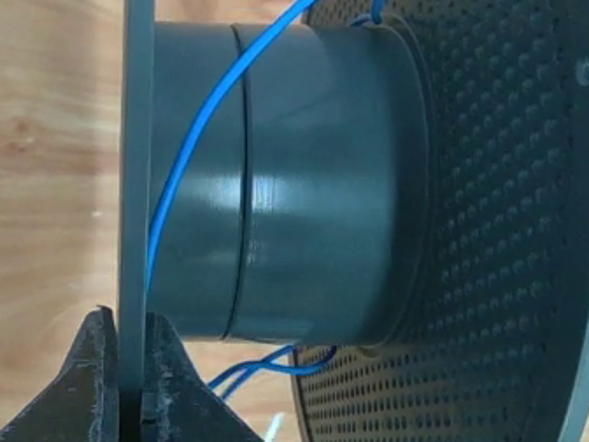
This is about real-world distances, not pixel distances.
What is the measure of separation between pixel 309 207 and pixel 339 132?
18 mm

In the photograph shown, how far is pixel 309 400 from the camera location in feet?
0.759

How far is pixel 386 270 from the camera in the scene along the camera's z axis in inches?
6.78

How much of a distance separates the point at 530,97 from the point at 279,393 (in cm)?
33.1

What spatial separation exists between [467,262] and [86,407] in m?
0.082

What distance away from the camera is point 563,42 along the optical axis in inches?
4.87

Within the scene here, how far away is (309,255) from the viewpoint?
6.73 inches

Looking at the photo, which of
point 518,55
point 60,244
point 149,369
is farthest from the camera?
point 60,244

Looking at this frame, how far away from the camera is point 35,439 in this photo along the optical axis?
82 mm

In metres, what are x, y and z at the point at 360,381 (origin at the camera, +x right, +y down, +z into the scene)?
(0.015, 0.040, 0.195)

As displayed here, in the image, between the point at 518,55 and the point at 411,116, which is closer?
the point at 518,55

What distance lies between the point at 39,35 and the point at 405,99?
26.0 centimetres

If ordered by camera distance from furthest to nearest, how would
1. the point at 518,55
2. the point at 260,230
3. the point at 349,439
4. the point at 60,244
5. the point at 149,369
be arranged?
the point at 60,244, the point at 349,439, the point at 260,230, the point at 518,55, the point at 149,369

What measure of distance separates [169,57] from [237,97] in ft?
0.059

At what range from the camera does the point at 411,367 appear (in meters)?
0.170

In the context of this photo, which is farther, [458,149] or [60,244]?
[60,244]

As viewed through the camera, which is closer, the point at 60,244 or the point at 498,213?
the point at 498,213

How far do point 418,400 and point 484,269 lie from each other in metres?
0.037

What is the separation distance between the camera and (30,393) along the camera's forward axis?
1.186 feet

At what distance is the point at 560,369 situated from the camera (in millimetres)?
122

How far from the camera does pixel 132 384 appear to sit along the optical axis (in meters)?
0.099

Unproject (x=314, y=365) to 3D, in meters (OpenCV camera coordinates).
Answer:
(0.005, 0.042, 0.225)

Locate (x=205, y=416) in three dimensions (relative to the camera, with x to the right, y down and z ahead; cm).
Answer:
(-1.1, 2.5, 9.4)
